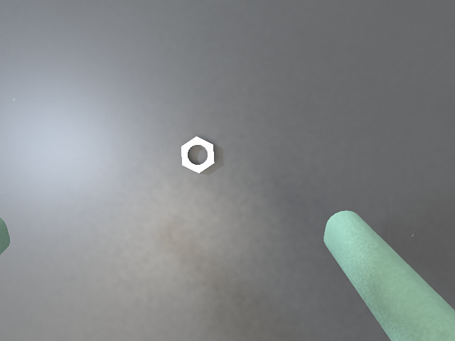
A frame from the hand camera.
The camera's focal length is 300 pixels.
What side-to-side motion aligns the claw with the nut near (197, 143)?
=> 1.1cm right
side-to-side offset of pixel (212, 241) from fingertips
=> 2.2cm right
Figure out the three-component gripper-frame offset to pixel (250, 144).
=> 4.5cm right; 0.2cm up; 9.6cm forward
